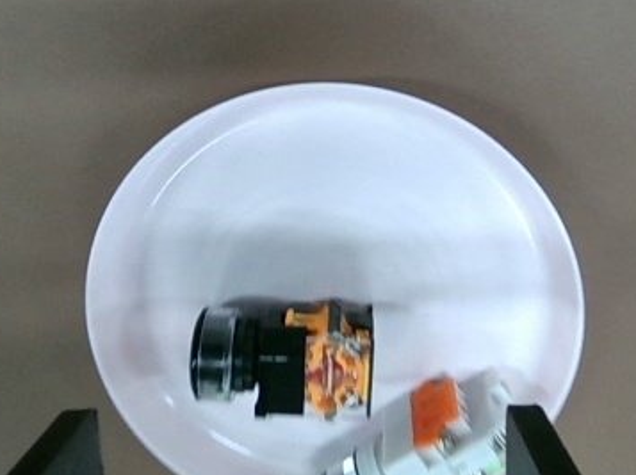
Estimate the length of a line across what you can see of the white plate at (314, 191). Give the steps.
Physical size ≈ 18.2 cm
Edge pixels: (113, 398), (537, 183)
Size in the image = sqrt((537 - 113)^2 + (398 - 183)^2) = 475 px
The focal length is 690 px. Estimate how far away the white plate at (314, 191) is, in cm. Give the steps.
Distance = focal length * physical size / size in the image = 690 * 18.2 / 475 = 26.4 cm
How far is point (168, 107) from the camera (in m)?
0.255
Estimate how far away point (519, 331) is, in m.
0.270
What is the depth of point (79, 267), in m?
0.275
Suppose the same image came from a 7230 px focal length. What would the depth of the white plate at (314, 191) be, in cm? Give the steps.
Distance = focal length * physical size / size in the image = 7230 * 18.2 / 475 = 277.0 cm
